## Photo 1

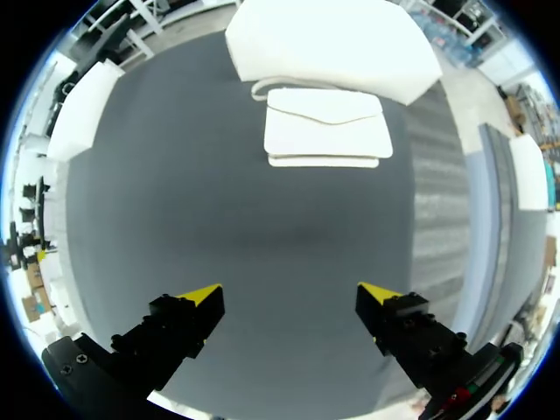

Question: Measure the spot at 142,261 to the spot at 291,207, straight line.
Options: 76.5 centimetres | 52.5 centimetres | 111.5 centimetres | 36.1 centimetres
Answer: 36.1 centimetres

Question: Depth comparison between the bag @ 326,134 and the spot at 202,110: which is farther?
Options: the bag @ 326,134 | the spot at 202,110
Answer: the spot at 202,110

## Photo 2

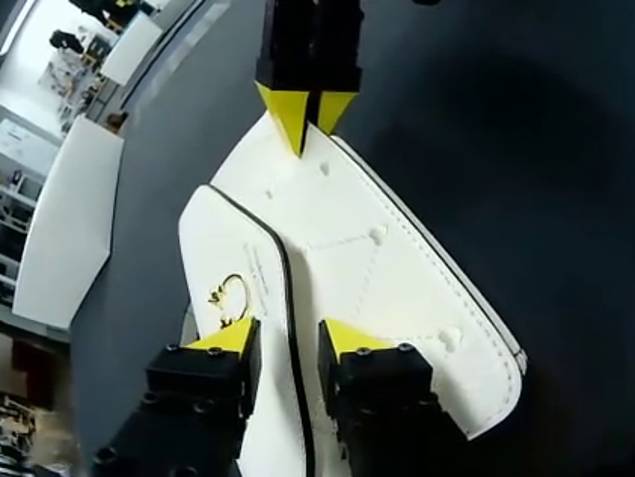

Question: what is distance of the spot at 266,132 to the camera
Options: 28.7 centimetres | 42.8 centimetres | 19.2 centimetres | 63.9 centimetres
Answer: 19.2 centimetres

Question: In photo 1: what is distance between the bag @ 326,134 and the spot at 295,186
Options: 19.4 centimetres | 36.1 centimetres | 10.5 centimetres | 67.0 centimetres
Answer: 10.5 centimetres

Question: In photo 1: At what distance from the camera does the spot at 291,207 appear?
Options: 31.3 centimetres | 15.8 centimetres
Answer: 31.3 centimetres

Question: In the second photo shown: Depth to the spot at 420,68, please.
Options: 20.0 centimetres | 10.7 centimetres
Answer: 20.0 centimetres

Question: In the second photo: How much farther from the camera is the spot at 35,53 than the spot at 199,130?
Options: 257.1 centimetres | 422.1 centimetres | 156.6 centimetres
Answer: 257.1 centimetres

